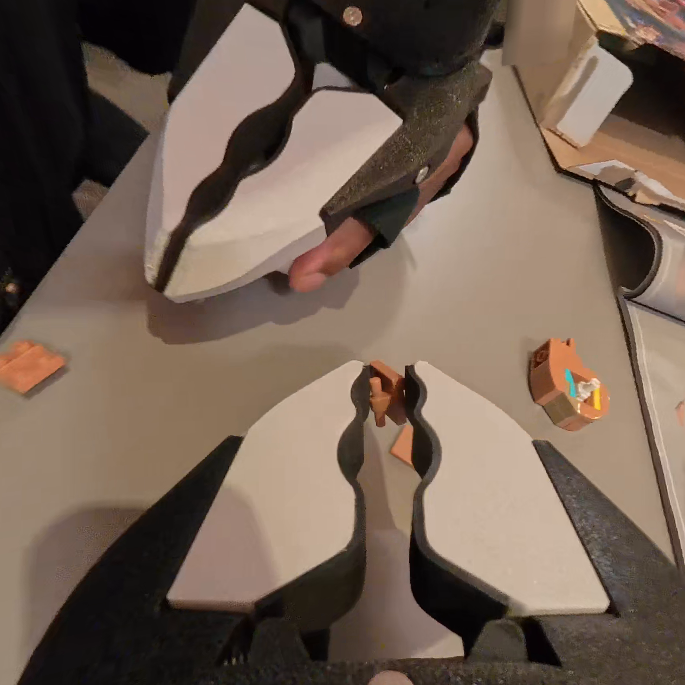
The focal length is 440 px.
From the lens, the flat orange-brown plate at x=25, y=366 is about 16 centimetres away.
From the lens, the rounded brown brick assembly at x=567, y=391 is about 20 centimetres away.
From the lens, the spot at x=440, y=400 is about 11 centimetres away.
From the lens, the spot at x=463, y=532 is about 7 centimetres away.
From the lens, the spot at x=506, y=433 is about 9 centimetres away.
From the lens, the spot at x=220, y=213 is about 14 centimetres away.
